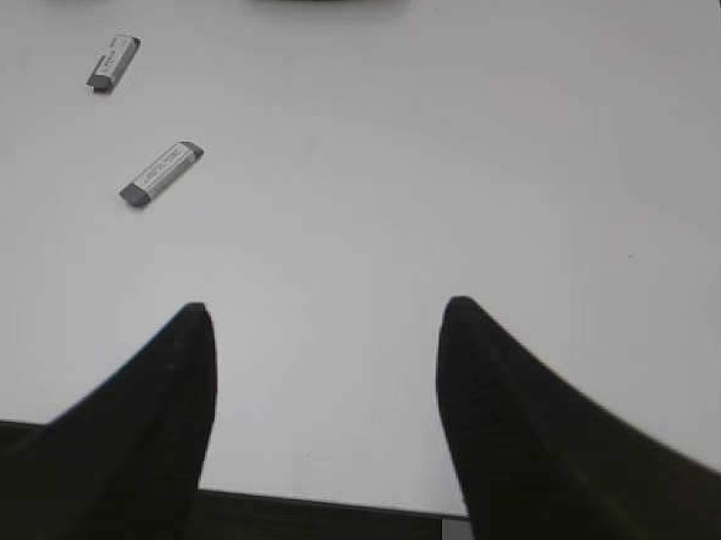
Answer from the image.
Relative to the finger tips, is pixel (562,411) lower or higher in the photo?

Lower.

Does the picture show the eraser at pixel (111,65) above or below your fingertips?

Above.

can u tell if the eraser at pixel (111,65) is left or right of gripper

Left.

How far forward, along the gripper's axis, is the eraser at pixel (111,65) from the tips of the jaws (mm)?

383 mm.

